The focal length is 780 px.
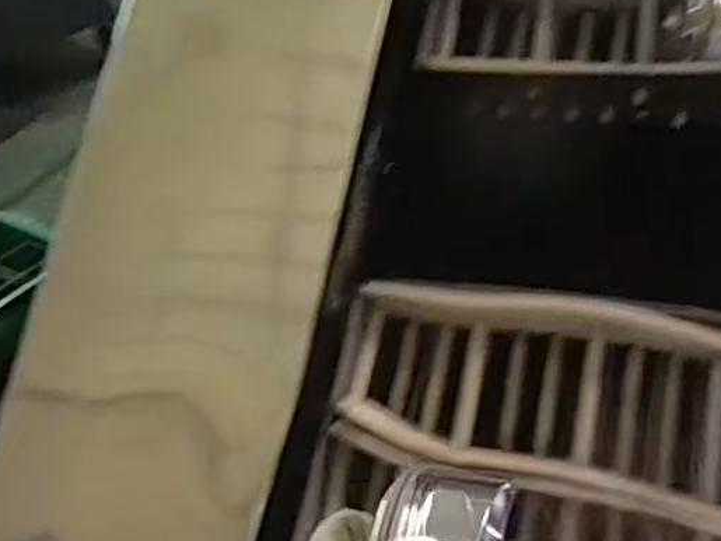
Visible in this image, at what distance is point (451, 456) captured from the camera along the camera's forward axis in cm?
50.7

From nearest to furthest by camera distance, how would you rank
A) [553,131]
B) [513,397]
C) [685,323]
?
1. [685,323]
2. [513,397]
3. [553,131]

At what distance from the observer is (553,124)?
612 mm

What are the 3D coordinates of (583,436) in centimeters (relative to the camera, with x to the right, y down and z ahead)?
(14.6, 10.8, 48.9)

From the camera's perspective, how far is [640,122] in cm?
58.7

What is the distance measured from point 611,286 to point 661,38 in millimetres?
202

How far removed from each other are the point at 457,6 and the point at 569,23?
0.093 m

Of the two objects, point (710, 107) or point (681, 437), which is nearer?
point (681, 437)

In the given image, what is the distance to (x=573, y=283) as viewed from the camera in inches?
25.42

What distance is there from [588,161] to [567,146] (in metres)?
0.021

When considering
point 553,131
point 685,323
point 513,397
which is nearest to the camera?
point 685,323

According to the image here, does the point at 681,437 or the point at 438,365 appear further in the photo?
the point at 438,365

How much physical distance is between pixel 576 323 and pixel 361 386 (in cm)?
15.6

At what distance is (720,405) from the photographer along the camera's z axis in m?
0.459

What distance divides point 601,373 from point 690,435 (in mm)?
71

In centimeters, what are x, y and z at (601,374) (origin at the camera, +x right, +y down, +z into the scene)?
(16.2, 6.9, 50.1)

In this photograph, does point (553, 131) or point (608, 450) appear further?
point (553, 131)

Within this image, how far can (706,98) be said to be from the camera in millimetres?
558

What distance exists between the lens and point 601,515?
491 mm

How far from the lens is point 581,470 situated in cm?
46.7

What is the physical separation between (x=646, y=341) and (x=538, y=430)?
0.098 metres

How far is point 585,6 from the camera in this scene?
1.965 feet

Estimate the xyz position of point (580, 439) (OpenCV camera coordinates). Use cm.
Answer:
(14.4, 11.0, 48.9)
